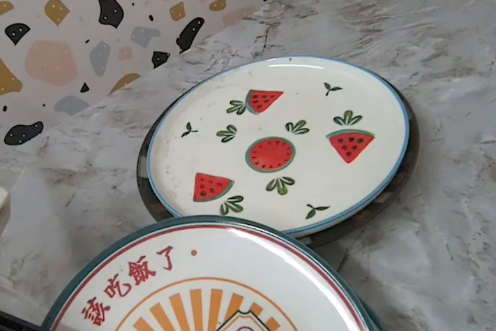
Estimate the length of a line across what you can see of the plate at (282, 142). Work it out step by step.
True span ≈ 21.1 cm
Opposite edges: (157, 121), (403, 162)
Apparent span = √((403 - 157)² + (162 - 121)²) = 249 px
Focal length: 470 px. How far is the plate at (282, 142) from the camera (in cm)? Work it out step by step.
Depth = focal length · true span / apparent span = 470 · 21.1 / 249 = 39.8 cm
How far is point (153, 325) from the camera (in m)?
0.268
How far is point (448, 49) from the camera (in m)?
0.445
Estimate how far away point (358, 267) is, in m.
0.316
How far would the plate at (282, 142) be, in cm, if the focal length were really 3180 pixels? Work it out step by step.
Depth = focal length · true span / apparent span = 3180 · 21.1 / 249 = 269.5 cm
